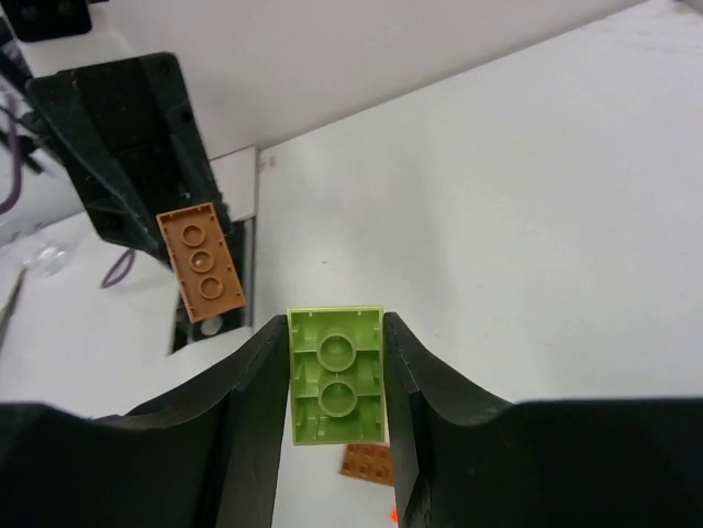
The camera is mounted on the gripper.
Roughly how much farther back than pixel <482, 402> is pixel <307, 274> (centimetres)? By about 49.5 centimeters.
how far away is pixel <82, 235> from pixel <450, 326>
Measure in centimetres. 74.2 centimeters
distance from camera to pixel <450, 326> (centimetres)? Around 45.3 centimeters.
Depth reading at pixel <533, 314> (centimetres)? 43.0 centimeters or so.
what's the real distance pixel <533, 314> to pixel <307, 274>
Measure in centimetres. My estimate is 27.9 centimeters.
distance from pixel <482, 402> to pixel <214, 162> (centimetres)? It comes to 81.8 centimeters.
